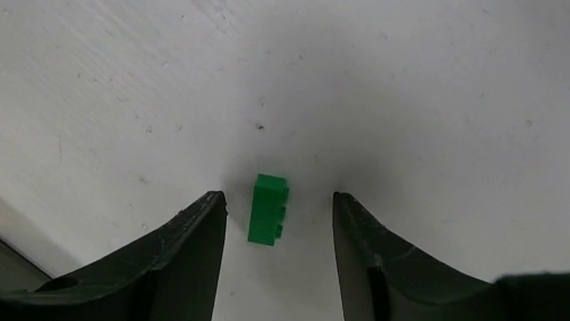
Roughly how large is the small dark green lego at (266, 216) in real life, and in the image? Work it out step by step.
Real size ≈ 2.5 cm
Opposite edges: (262, 244), (273, 176)
Size in the image = sqrt((273 - 262)^2 + (244 - 176)^2) = 69 px
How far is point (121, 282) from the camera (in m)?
0.075
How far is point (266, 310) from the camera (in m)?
0.178
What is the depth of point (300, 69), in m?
0.130
